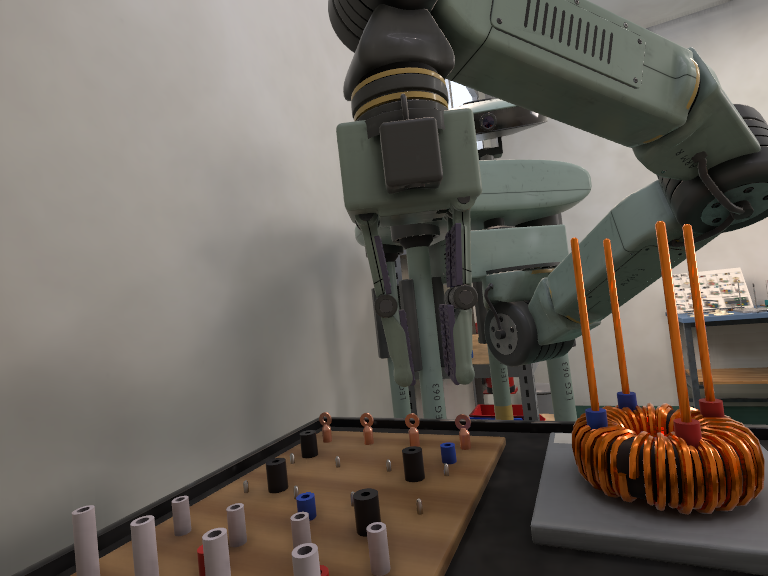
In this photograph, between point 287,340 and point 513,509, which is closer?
point 513,509

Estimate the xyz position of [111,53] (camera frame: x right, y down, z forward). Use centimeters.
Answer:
(-38.9, -33.5, 60.4)

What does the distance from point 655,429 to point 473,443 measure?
154 mm

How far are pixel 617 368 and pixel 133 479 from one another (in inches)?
133.89

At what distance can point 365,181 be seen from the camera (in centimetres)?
25.2

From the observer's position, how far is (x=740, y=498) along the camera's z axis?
23.4 centimetres

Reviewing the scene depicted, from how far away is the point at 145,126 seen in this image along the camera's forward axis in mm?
640

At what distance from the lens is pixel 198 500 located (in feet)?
1.164

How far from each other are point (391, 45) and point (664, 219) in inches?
13.81

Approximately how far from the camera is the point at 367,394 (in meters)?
1.165

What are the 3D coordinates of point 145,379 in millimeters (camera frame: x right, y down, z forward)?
(-335, 129, 595)

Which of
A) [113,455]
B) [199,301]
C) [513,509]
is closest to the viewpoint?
[513,509]

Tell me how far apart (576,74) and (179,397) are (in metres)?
0.644

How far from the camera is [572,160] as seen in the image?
3321mm

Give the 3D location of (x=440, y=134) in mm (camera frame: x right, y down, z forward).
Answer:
(34, -92, 253)

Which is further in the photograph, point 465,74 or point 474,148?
point 465,74

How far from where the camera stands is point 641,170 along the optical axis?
123.01 inches

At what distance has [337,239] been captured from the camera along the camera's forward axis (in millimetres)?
1114

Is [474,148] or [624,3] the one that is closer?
[474,148]

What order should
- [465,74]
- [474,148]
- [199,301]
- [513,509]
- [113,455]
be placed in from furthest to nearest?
[199,301] → [113,455] → [465,74] → [513,509] → [474,148]

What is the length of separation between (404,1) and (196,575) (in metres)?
0.351

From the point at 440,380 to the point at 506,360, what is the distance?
142 millimetres

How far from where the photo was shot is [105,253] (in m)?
0.564
